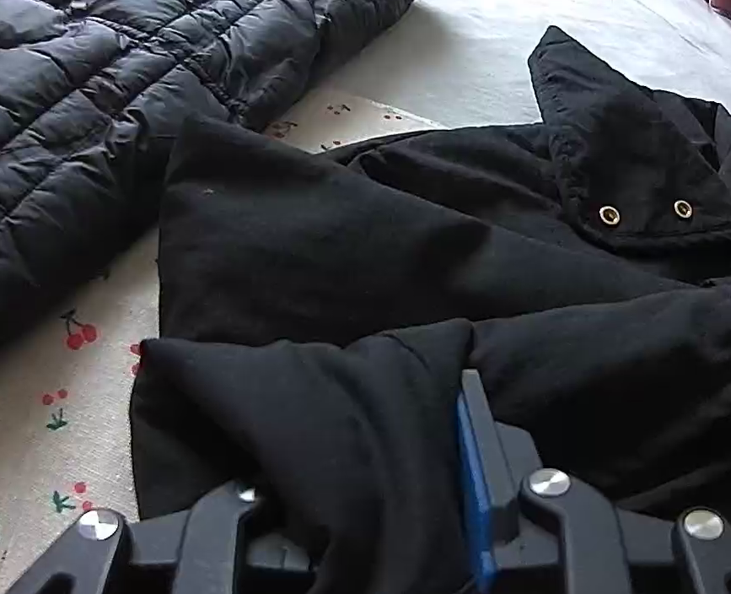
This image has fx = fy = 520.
the black quilted puffer jacket near (19, 123) distance from viewpoint: 0.147 m.
point (42, 485) vs point (131, 148) farther: Point (131, 148).
range to the large black coat near (399, 242): 0.157 m.
point (448, 416) range from camera: 0.104 m.
point (10, 464) depth (from camera): 0.122 m.
